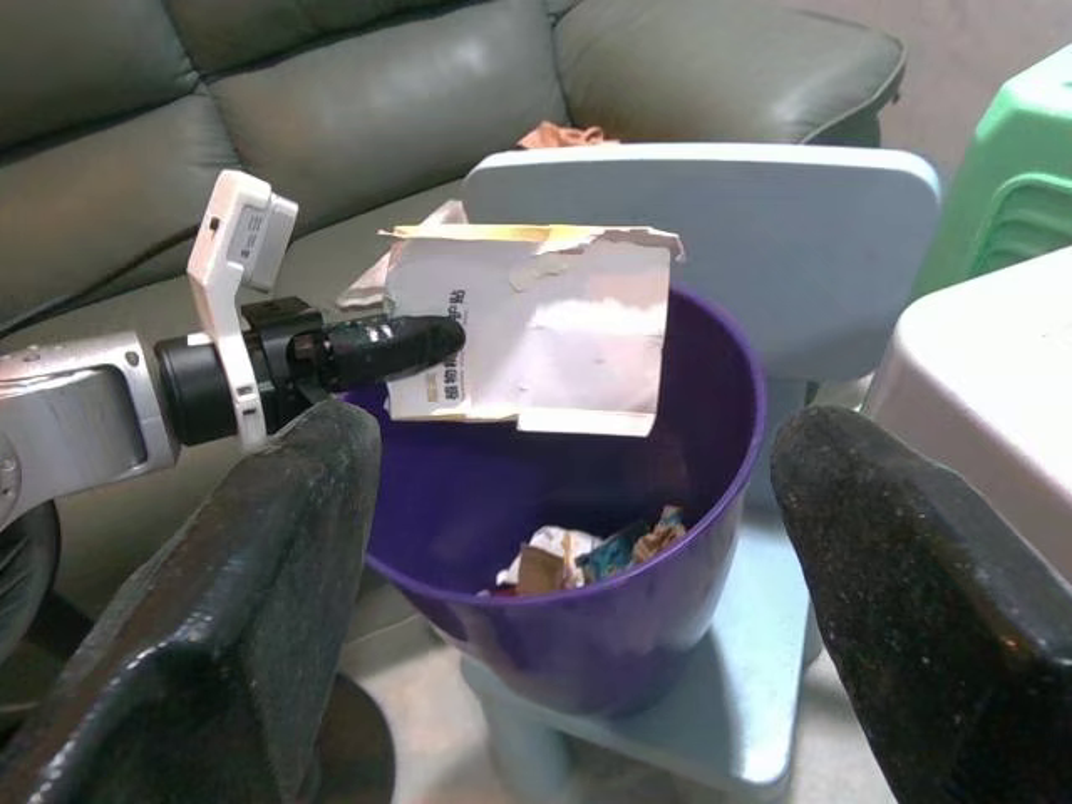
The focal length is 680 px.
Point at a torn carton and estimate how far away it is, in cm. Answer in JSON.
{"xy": [536, 344], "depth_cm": 37.5}
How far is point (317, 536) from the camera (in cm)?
7.3
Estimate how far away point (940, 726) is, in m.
0.064
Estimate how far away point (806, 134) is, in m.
0.737
